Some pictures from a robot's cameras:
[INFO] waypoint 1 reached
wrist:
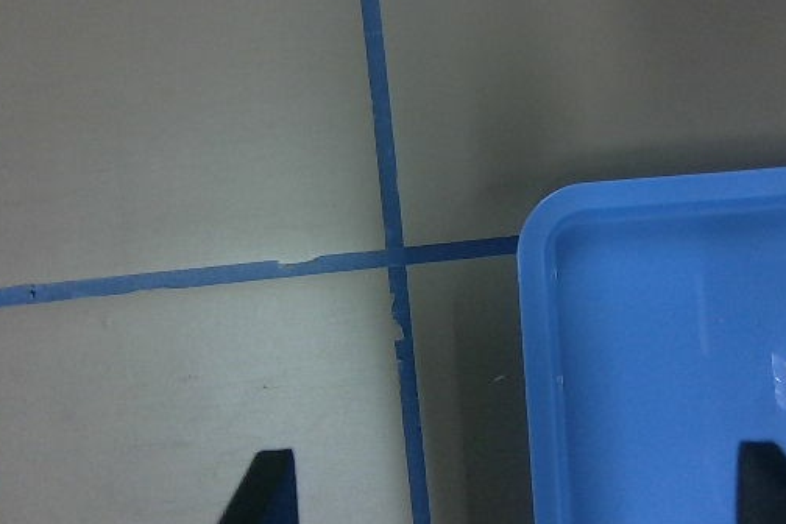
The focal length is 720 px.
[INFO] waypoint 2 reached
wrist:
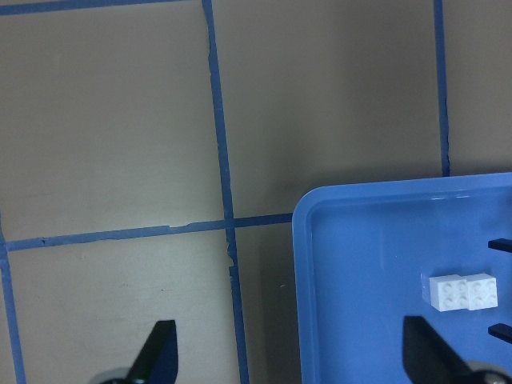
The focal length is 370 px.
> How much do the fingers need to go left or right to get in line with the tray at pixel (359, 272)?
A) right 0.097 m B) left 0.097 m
A
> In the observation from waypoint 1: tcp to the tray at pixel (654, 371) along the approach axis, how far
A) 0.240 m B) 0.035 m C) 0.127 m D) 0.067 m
A
